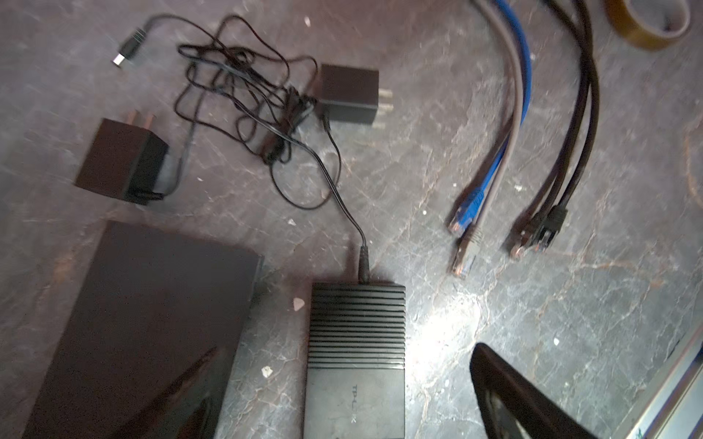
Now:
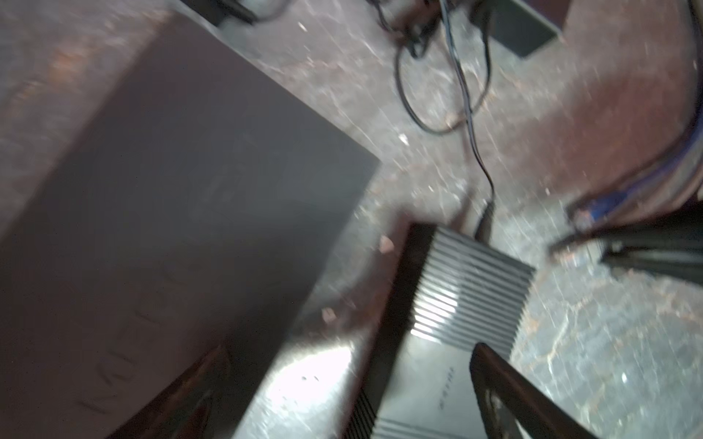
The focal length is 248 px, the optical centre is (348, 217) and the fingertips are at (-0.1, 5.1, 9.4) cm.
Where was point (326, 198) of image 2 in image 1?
[227, 296]
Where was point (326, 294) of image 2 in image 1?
[262, 356]
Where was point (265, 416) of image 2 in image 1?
out of view
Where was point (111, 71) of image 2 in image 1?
[88, 260]
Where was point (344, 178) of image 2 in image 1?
[235, 280]
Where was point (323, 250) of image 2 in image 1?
[236, 335]
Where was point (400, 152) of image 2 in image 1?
[291, 232]
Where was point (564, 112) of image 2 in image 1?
[420, 146]
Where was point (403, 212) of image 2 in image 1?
[305, 274]
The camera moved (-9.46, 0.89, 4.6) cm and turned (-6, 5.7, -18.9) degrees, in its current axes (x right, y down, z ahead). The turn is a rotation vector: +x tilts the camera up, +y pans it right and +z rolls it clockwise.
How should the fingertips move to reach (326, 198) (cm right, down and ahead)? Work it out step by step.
Same point in image 1: (227, 296)
Lens distortion: small
With the camera's turn undone = (227, 296) rotated by (6, -5.7, 18.9) degrees = (182, 224)
Parallax in x = 182 - 326 = -144 px
Pixels from centre = 182 - 348 = -166 px
Depth = (focal length · move right - pixels from centre · move ahead) / parallax = (248 · (-9.46) - (-166) · 4.6) / (-144) = (-2346.08 - (-763.6)) / (-144) = -1582.48 / (-144) = 11.0 cm
Right of the camera = (x - centre x) · depth / focal length = (326 - 348) · 11.0 / 248 = -1.0 cm
Down from the camera = (y - centre y) · depth / focal length = (198 - 217) · 11.0 / 248 = -0.8 cm
From the fingertips = (right, down, depth) - fingertips = (-1.0, -0.8, 11.0) - (-0.1, 5.1, 9.4) = (-0.9, -5.9, 1.6) cm
Between the fingers? no
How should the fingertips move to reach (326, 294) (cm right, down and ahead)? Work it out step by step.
Same point in image 1: (262, 356)
Lens distortion: small
With the camera's turn undone = (262, 356) rotated by (6, -5.7, 18.9) degrees = (201, 291)
Parallax in x = 201 - 326 = -125 px
Pixels from centre = 201 - 348 = -147 px
Depth = (focal length · move right - pixels from centre · move ahead) / parallax = (248 · (-9.46) - (-147) · 4.6) / (-125) = (-2346.08 - (-676.2)) / (-125) = -1669.88 / (-125) = 13.4 cm
Right of the camera ≈ -1.2 cm
Down from the camera ≈ 3.9 cm
From the fingertips = (right, down, depth) - fingertips = (-1.2, 3.9, 13.4) - (-0.1, 5.1, 9.4) = (-1.1, -1.2, 4.0) cm
Between the fingers? no
